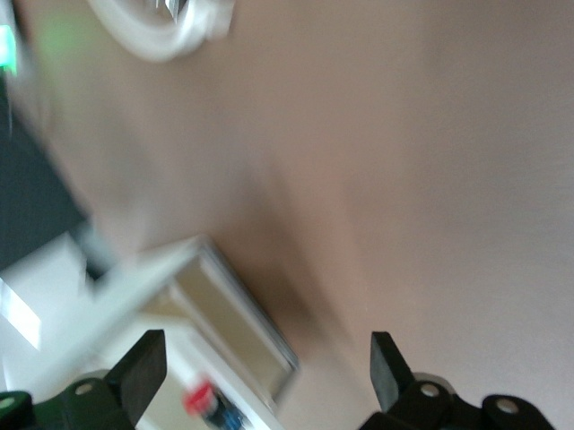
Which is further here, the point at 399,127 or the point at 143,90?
the point at 143,90

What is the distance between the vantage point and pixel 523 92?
0.671ft

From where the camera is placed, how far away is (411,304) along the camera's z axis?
363 mm

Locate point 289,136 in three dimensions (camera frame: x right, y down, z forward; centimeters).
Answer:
(-0.1, -7.6, 32.2)

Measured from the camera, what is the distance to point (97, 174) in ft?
1.989

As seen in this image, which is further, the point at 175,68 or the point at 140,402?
the point at 175,68

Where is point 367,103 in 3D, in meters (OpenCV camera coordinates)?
(0.058, -0.087, 0.262)

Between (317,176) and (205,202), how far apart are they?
0.638 ft

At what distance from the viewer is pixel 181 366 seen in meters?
0.436

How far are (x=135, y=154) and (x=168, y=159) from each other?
0.072 meters

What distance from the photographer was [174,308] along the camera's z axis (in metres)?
0.477

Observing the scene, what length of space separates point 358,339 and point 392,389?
0.356 meters

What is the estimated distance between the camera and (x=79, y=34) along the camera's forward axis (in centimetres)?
40.6

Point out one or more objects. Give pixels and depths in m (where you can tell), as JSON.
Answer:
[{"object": "drawer", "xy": [224, 322], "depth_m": 0.544}, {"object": "button", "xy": [201, 400]}]

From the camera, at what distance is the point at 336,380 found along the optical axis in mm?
561

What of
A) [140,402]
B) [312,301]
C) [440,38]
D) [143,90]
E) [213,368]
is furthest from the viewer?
[312,301]

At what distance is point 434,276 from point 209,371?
11.36 inches

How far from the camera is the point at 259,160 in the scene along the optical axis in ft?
1.188
